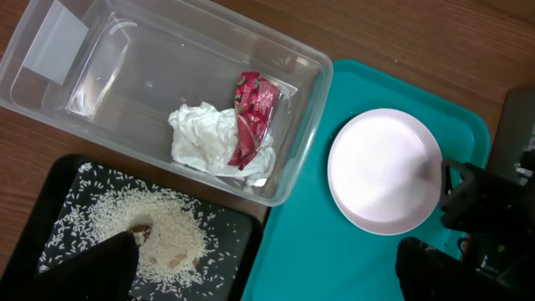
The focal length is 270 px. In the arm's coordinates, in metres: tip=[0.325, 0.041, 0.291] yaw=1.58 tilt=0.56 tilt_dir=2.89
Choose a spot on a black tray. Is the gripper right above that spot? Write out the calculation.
Black tray: at (63, 178)
Spot straight below the gripper: (236, 195)
Error right in the picture ≈ -0.223 m
Error up in the picture ≈ 0.018 m
Picture right, in the arm's axes = (cos(yaw), sin(yaw)) = (cos(1.58), sin(1.58)) = (-0.009, 1.000)
Picture up, in the arm's axes = (-sin(yaw), cos(yaw)) = (-1.000, -0.009)
Move = error right * picture right + error up * picture up = -0.223 * (-0.009, 1.000) + 0.018 * (-1.000, -0.009) = (-0.016, -0.223) m
Target = tip + move = (0.325, 0.041) + (-0.016, -0.223) = (0.309, -0.182) m
Distance to move = sqrt((-0.016)^2 + (-0.223)^2) = 0.224 m
Lined up (within 0.02 m)? 0.224 >= 0.02, so no
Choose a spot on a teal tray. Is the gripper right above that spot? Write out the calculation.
Teal tray: at (323, 262)
Spot straight below the gripper: (236, 195)
Error right in the picture ≈ 0.131 m
Error up in the picture ≈ -0.103 m
Picture right, in the arm's axes = (cos(yaw), sin(yaw)) = (cos(1.58), sin(1.58)) = (-0.009, 1.000)
Picture up, in the arm's axes = (-sin(yaw), cos(yaw)) = (-1.000, -0.009)
Move = error right * picture right + error up * picture up = 0.131 * (-0.009, 1.000) + (-0.103) * (-1.000, -0.009) = (0.102, 0.132) m
Target = tip + move = (0.325, 0.041) + (0.102, 0.132) = (0.427, 0.173) m
Distance to move = sqrt(0.102^2 + 0.132^2) = 0.167 m
Lined up (within 0.02 m)? 0.167 >= 0.02, so no
